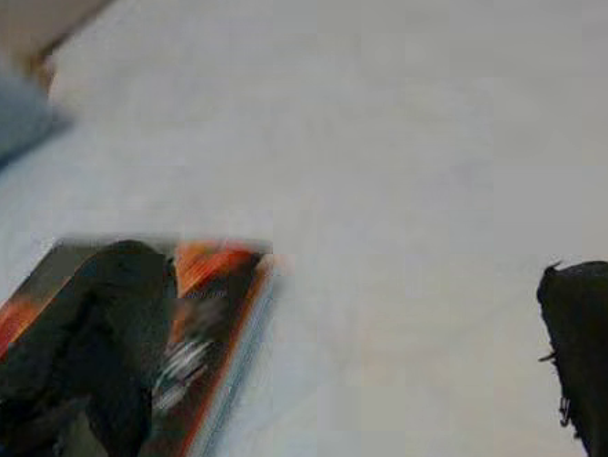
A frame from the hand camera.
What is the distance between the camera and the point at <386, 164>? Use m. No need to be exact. 0.36m
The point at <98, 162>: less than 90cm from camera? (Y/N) Y
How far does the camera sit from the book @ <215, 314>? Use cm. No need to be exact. 27cm
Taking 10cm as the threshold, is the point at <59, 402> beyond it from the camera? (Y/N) N
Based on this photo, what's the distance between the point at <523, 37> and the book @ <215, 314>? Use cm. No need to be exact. 36cm
